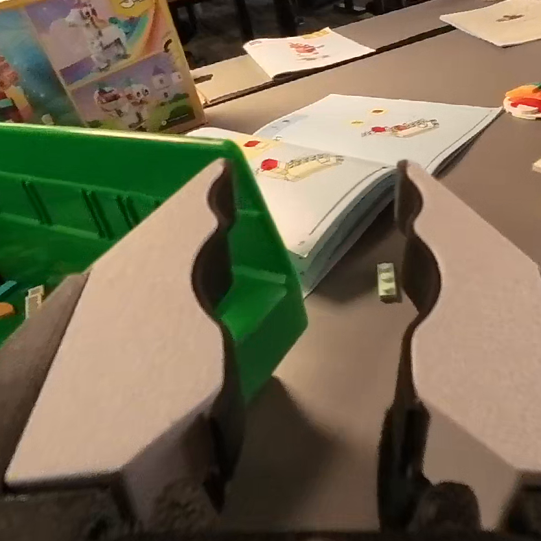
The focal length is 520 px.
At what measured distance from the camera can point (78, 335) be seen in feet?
0.28

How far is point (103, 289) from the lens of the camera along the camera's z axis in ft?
0.31

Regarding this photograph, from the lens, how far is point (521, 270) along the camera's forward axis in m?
0.09

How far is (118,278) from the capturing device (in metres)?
0.10

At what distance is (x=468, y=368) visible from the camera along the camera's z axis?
0.07m

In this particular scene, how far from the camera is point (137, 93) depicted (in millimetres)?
459

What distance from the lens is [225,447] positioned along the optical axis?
0.256 feet

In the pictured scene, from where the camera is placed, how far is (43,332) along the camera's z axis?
8.7cm
